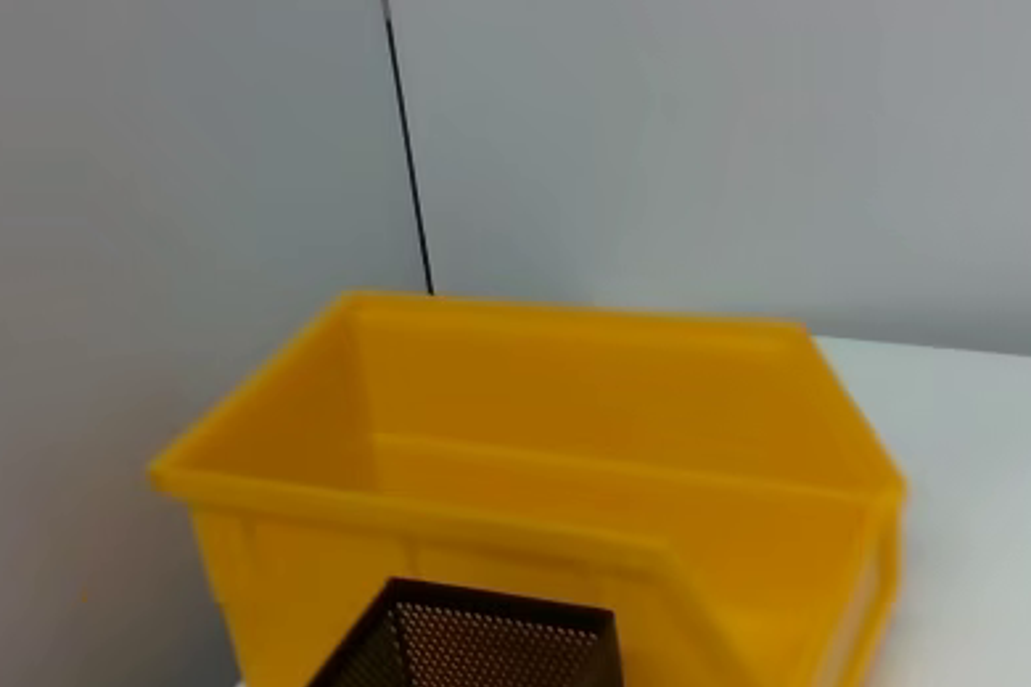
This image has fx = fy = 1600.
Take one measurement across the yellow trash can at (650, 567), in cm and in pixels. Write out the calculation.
Physical size ≈ 23.9 cm
Endpoints: (197, 535), (896, 585)
Apparent size = √((896 − 197)² + (585 − 535)²) = 701 px
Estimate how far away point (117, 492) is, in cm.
63.8
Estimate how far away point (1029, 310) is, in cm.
77.3
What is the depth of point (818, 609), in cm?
58.0
